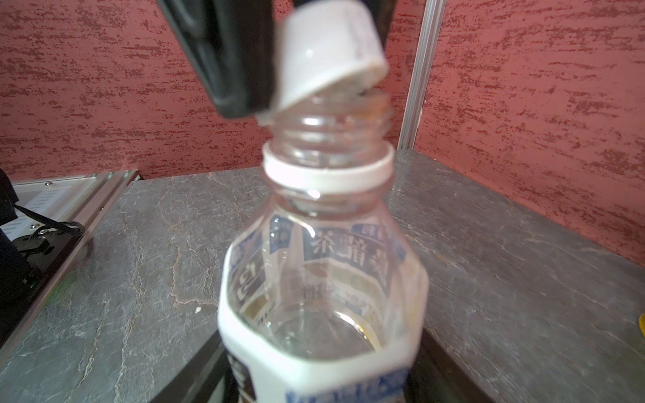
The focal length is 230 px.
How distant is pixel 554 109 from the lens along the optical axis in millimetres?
391

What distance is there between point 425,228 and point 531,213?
0.706 ft

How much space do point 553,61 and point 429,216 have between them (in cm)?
32.1

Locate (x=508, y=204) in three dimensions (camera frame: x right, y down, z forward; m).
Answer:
(0.357, 0.013, 0.425)

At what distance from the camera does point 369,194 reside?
62mm

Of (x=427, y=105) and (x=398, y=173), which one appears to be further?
(x=427, y=105)

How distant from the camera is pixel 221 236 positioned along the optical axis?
332mm

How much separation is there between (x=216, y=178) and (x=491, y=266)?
493 mm

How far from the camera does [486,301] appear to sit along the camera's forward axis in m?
0.254

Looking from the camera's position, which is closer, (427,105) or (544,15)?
(544,15)

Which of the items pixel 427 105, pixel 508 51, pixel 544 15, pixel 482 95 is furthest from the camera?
pixel 427 105

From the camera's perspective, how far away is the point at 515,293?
26.5 cm

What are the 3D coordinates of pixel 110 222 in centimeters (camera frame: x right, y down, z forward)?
(-32.3, 3.7, 35.0)

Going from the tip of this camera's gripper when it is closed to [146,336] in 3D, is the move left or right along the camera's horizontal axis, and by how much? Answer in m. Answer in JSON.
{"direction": "left", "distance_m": 0.163}

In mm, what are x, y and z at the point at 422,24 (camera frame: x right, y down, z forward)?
(262, -409, 572)

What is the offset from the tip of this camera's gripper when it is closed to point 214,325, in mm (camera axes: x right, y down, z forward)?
(-104, 68, 129)

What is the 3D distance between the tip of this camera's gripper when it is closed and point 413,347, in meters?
0.047

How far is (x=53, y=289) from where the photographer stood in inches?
9.88

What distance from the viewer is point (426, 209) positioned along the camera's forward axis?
40.6cm

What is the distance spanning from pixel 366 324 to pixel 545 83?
560 millimetres

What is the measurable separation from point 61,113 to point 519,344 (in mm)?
754

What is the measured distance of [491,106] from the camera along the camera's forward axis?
486 millimetres

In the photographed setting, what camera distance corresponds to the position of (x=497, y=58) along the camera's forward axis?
460 mm

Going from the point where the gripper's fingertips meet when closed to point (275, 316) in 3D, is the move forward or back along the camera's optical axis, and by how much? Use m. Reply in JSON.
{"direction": "back", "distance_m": 0.043}

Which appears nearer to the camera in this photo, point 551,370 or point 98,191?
point 551,370

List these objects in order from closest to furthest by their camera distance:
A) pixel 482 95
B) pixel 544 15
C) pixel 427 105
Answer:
pixel 544 15 < pixel 482 95 < pixel 427 105

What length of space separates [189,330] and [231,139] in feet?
1.372
